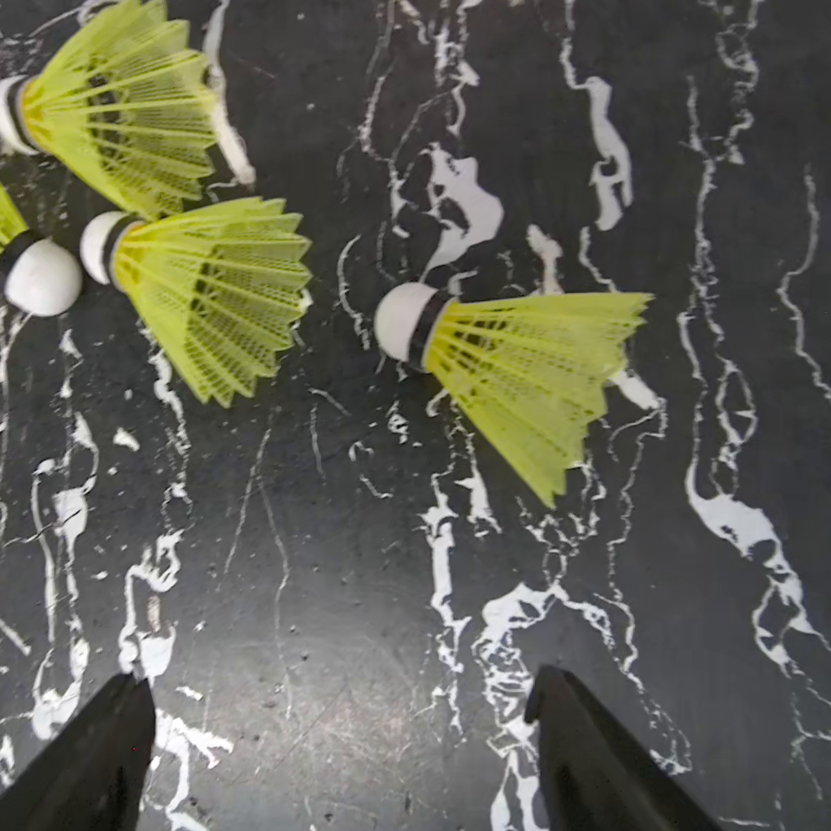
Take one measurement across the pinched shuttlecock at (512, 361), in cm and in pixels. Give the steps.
True span ≈ 7.8 cm
Edge pixels: (382, 302), (605, 404)
Span in pixels = √((605 − 382)² + (404 − 302)²) = 245 px
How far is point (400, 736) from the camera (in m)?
0.202
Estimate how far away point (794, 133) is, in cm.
19.2
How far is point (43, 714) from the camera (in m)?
0.220
